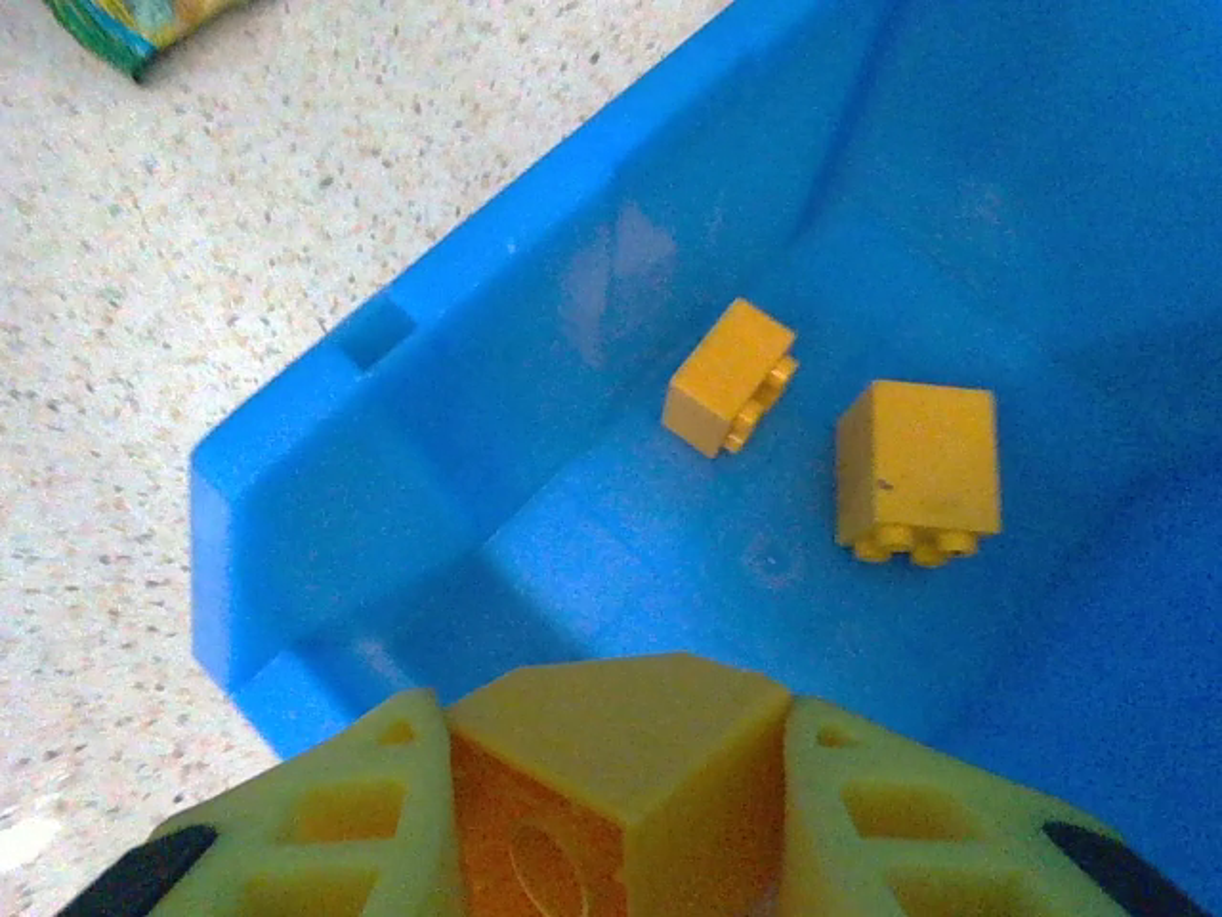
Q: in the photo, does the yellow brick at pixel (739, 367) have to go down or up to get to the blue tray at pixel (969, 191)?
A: up
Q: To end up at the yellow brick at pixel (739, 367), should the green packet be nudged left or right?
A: right
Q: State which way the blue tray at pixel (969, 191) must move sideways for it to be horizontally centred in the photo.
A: left
